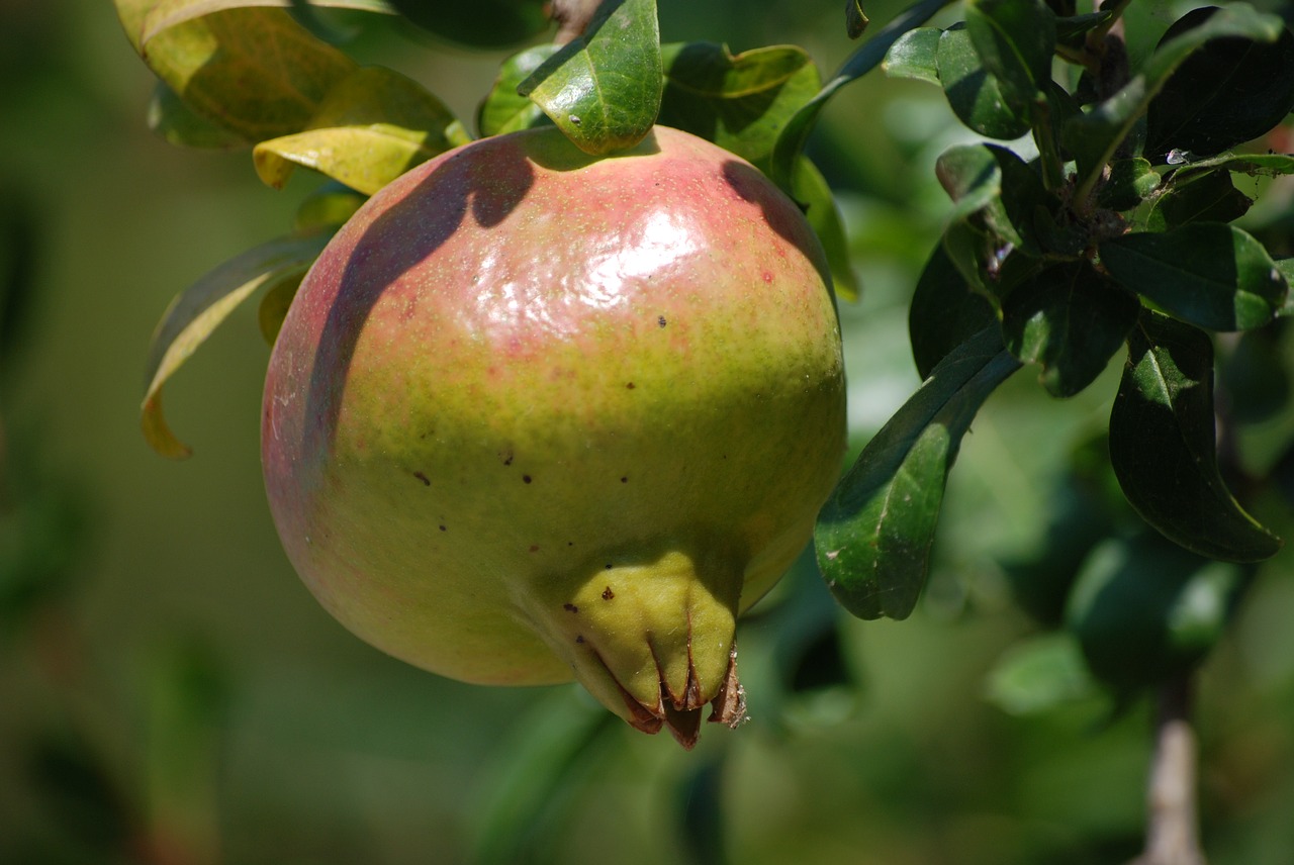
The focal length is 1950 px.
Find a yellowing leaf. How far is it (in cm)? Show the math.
Location: (210, 314)
Endpoints: (140, 420), (318, 231)
Span in pixels = √((318 - 140)² + (420 - 231)²) = 260 px
Physical span ≈ 4.1 cm
Depth = focal length × physical span / span in pixels = 1950 × 4.1 / 260 = 30.7 cm
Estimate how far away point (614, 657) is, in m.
0.270
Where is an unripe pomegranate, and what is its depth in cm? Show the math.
Location: (562, 416)
Endpoints: (360, 634), (774, 189)
Span in pixels = √((774 - 360)² + (634 - 189)²) = 608 px
Physical span ≈ 8.3 cm
Depth = focal length × physical span / span in pixels = 1950 × 8.3 / 608 = 26.6 cm
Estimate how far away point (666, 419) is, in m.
0.258
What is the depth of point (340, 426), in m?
0.266
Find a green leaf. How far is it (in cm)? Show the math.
Location: (905, 486)
Endpoints: (845, 608), (993, 326)
Span in pixels = √((993 - 845)² + (608 - 326)²) = 318 px
Physical span ≈ 4.2 cm
Depth = focal length × physical span / span in pixels = 1950 × 4.2 / 318 = 25.8 cm
